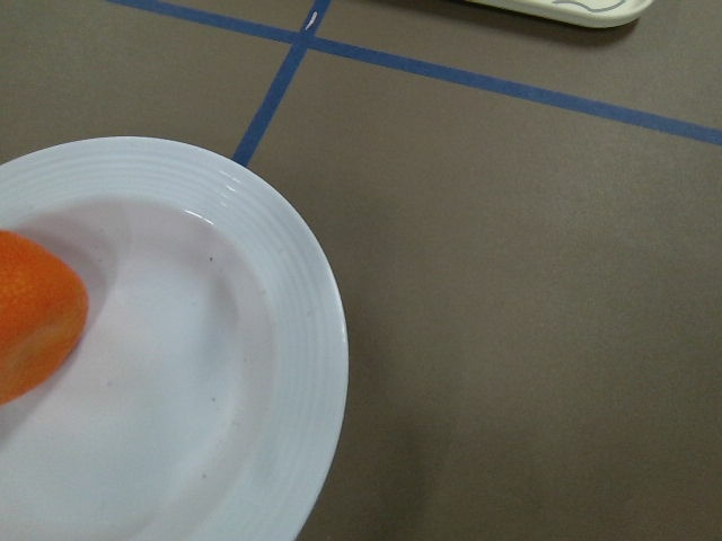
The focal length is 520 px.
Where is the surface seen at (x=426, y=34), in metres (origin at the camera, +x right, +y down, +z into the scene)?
(0.039, -0.141, 0.312)

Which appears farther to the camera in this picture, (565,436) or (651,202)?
(651,202)

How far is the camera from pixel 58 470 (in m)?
0.221

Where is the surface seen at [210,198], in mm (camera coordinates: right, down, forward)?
(-69, -32, 238)

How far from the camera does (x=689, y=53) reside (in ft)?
0.981

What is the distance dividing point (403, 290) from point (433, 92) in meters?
0.120

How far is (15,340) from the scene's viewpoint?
0.201 metres

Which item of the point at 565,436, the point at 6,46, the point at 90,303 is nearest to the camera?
the point at 565,436

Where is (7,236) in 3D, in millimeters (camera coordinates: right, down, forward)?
(-148, -14, 217)

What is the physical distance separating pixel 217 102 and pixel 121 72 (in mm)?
66

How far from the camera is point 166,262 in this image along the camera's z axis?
0.247 m

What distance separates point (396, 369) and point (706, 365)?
13.8cm

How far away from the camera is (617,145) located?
0.277 metres

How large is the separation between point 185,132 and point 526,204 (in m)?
0.190

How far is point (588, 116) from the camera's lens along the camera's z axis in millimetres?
285

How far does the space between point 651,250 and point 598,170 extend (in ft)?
0.162

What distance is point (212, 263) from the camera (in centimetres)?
24.0

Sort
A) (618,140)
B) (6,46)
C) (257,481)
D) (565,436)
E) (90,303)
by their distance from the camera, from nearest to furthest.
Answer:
(257,481), (565,436), (90,303), (618,140), (6,46)

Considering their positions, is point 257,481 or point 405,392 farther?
point 405,392

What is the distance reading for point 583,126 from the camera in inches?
11.12

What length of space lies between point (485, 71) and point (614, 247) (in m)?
0.124

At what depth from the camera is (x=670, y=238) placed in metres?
0.256

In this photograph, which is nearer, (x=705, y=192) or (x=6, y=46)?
(x=705, y=192)
